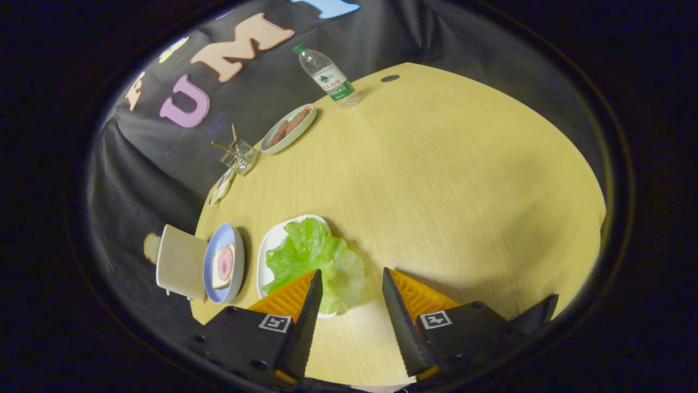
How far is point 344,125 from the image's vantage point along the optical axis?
34.0 centimetres

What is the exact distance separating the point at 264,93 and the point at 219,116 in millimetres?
263

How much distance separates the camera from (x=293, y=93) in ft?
1.972

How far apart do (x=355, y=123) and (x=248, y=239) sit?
0.349 metres

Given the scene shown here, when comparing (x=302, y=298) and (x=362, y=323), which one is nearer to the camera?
(x=302, y=298)

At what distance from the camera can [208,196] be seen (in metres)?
0.752

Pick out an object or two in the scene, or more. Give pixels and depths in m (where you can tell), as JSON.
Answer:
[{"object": "pale wood-grain table", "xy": [463, 180], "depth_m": 0.167}, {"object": "white tray", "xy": [265, 256]}, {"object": "bread slice", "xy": [150, 246]}, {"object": "clear plastic bottle", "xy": [327, 77]}, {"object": "round blue plate", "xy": [215, 256], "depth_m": 0.318}, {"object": "boxy cream toaster", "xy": [180, 262]}]

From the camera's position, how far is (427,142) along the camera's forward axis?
0.217 metres

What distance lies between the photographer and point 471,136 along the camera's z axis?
0.609 feet

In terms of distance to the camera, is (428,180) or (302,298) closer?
(302,298)

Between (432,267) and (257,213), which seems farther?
(257,213)

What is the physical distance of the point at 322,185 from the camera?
273 mm

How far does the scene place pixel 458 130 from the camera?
200 mm

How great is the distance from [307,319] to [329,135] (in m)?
0.360

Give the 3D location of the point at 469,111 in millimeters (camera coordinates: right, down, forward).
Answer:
(185, -170, 205)

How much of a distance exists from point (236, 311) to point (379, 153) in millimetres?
260

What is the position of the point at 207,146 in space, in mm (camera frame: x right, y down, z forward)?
(-773, -346, 653)

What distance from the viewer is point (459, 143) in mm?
190
